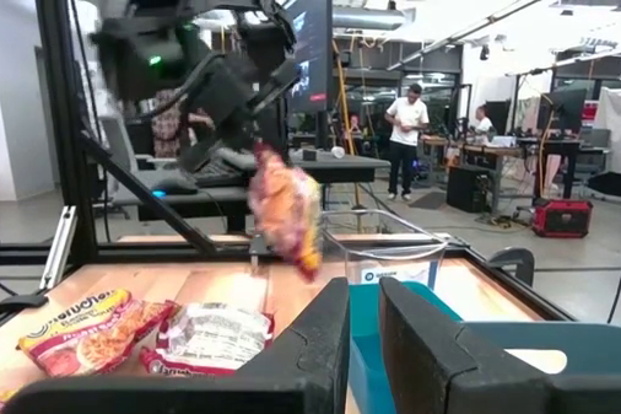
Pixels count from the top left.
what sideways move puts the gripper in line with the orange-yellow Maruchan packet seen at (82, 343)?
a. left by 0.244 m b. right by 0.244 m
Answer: a.
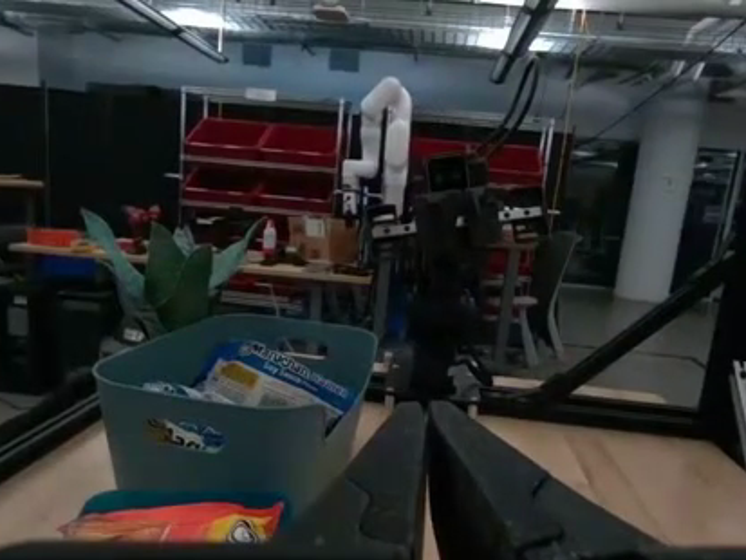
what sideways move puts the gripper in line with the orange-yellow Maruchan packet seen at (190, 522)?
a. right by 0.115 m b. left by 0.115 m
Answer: b.
